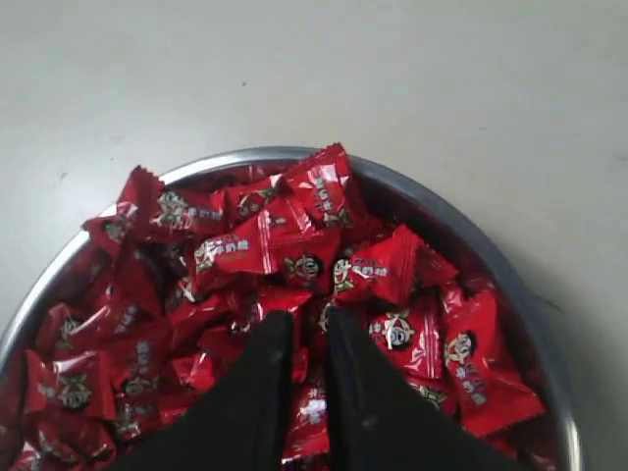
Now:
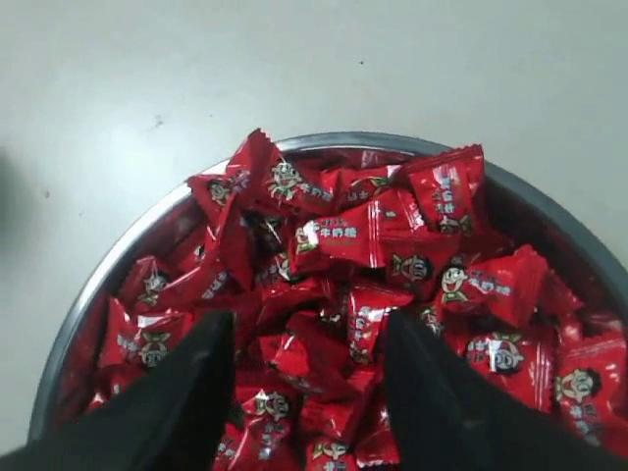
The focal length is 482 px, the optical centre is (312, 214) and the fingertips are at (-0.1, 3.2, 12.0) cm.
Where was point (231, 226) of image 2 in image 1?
[126, 261]
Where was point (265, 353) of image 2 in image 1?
[180, 374]
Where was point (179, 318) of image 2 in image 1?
[94, 357]
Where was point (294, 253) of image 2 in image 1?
[195, 275]
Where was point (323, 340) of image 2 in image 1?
[235, 350]
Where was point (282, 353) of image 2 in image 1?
[196, 371]
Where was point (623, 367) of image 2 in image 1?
[494, 324]
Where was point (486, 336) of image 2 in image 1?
[380, 317]
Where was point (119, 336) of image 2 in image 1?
[38, 384]
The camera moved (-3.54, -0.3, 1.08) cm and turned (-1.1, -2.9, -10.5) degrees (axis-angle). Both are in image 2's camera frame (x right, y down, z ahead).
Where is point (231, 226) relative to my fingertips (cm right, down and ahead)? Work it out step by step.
Same point in image 1: (126, 261)
Lens distortion: small
Corrected for the turn = (126, 261) rotated by (1.1, 2.9, 10.5) degrees = (149, 219)
Parallax in x = 149 − 231 = -82 px
Pixels from centre = 149 − 312 = -163 px
Depth = (focal length × move right − pixels from centre × move ahead) / parallax = (482 × (-3.54) − (-163) × 1.08) / (-82) = (-1706.28 − (-176.04)) / (-82) = -1530.24 / (-82) = 18.7 cm
Right of the camera = (x − centre x) × depth / focal length = (231 − 312) × 18.7 / 482 = -3.1 cm
Down from the camera = (y − centre y) × depth / focal length = (226 − 214) × 18.7 / 482 = 0.5 cm
Offset = (right, down, depth) − fingertips = (-3.1, 0.5, 18.7) − (-0.1, 3.2, 12.0) = (-3.0, -2.7, 6.7) cm
Between the fingers? no
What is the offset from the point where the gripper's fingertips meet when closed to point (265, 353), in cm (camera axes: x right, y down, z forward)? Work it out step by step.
Same point in image 1: (180, 374)
Lens distortion: small
Corrected for the turn = (180, 374) rotated by (1.1, 2.9, 10.5) degrees = (181, 338)
Parallax in x = 181 − 265 = -84 px
Pixels from centre = 181 − 312 = -131 px
Depth = (focal length × move right − pixels from centre × move ahead) / parallax = (482 × (-3.54) − (-131) × 1.08) / (-84) = (-1706.28 − (-141.48)) / (-84) = -1564.8 / (-84) = 18.6 cm
Right of the camera = (x − centre x) × depth / focal length = (265 − 312) × 18.6 / 482 = -1.8 cm
Down from the camera = (y − centre y) × depth / focal length = (353 − 214) × 18.6 / 482 = 5.4 cm
Offset = (right, down, depth) − fingertips = (-1.8, 5.4, 18.6) − (-0.1, 3.2, 12.0) = (-1.7, 2.2, 6.6) cm
Between the fingers? no
